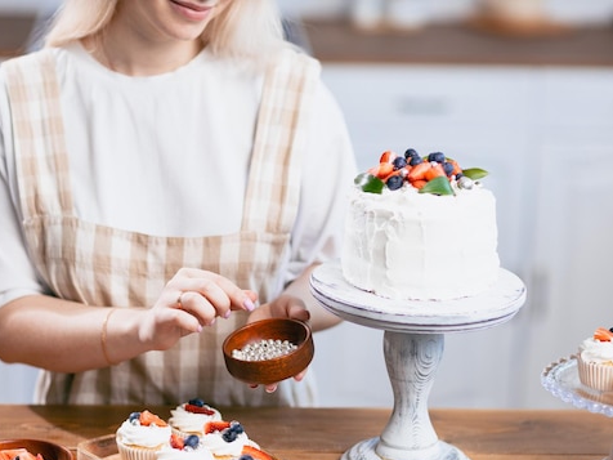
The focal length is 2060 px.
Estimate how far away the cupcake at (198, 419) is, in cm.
239.1
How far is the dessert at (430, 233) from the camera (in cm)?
230.8
